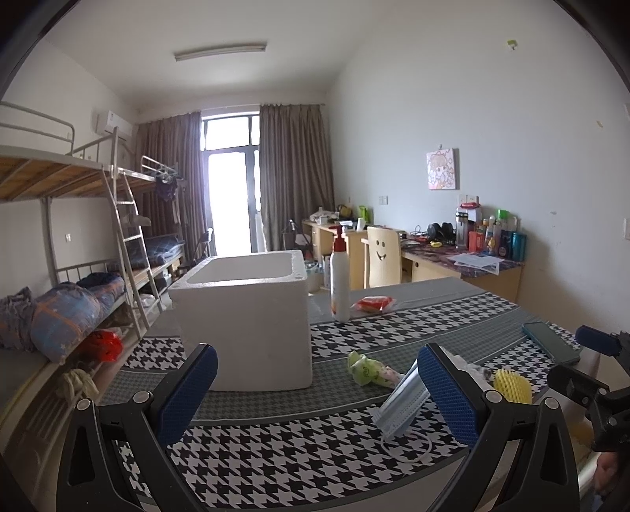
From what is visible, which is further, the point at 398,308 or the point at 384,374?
the point at 398,308

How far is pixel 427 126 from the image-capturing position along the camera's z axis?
1.480 metres

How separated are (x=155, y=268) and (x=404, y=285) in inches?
108.40

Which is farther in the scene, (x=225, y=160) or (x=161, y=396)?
(x=225, y=160)

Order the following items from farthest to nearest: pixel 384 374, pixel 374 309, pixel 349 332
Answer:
pixel 374 309
pixel 349 332
pixel 384 374

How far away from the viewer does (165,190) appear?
2.392 meters

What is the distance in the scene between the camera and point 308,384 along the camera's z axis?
1.015ft

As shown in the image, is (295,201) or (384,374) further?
(295,201)

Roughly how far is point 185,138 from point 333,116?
2.398 meters

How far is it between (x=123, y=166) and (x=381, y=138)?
147.37 inches

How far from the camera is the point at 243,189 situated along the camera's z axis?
3632mm

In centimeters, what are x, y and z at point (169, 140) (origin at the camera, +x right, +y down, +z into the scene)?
(-236.1, -215.0, 292.9)

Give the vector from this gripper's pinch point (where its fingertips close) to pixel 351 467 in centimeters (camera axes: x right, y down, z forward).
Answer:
(3.5, 16.0, 5.6)

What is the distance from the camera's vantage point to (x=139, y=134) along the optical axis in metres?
2.729

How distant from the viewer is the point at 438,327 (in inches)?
17.60

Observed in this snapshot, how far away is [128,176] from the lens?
1577 mm

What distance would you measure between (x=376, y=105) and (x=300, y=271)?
2.615m

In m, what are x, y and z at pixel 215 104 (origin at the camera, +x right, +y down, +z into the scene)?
(-1.647, -2.757, 2.976)

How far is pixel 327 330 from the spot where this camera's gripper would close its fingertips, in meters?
0.350

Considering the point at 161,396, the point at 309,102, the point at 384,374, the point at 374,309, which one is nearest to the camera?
the point at 161,396

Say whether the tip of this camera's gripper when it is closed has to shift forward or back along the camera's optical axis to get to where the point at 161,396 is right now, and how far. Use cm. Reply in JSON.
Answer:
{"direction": "back", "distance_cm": 6.8}

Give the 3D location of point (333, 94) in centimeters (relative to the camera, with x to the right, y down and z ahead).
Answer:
(26.5, -285.6, 307.3)

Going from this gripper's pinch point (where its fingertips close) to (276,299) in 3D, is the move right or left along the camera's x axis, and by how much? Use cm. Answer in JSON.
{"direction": "left", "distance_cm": 4.5}

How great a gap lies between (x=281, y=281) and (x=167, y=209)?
3.865 meters

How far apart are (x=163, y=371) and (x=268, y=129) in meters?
3.929

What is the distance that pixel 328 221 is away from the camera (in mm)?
2958

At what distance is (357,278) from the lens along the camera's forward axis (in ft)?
6.789
